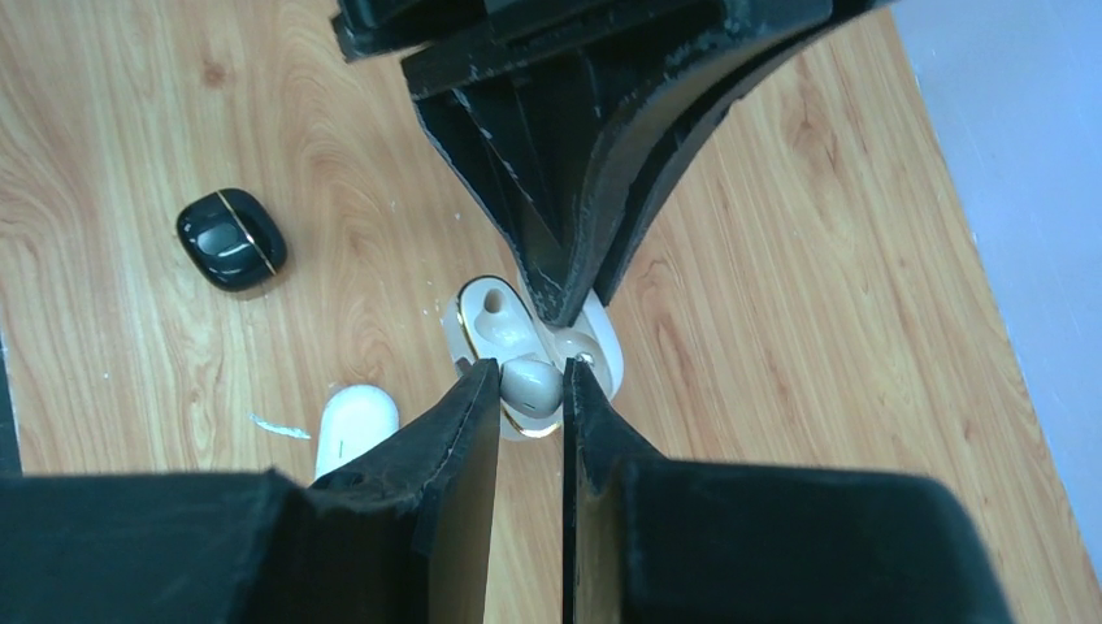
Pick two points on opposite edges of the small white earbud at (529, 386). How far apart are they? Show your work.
Actual size ≈ 1.4 cm
Endpoints: (500, 386), (562, 386)
Size in the image = 562 - 500 = 62 px
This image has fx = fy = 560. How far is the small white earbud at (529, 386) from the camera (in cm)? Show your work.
Distance = focal length × actual size / size in the image = 560 × 1.4 / 62 = 12.6 cm
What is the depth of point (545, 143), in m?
0.13
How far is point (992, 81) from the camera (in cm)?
47.4
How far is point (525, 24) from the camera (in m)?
0.10
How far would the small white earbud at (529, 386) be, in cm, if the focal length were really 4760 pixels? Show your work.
Distance = focal length × actual size / size in the image = 4760 × 1.4 / 62 = 107.5 cm
